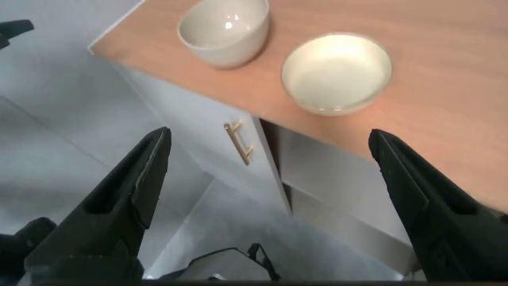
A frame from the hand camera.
Tell me how wide the small dish located at (337, 68) is. [centimetres] Leave out the unit.
Answer: 13.7
How far into the scene is the deep cream bowl located at (223, 26), counting from the camera? [centimetres] Leave out the unit.
Answer: 46.3
How far does the handle located at (232, 129) sit from the deep cream bowl located at (223, 26)? [centimetres] Leave out the unit.
Answer: 18.6
Check which of the handle and the small dish located at (337, 68) is farther from the camera.
Answer: handle
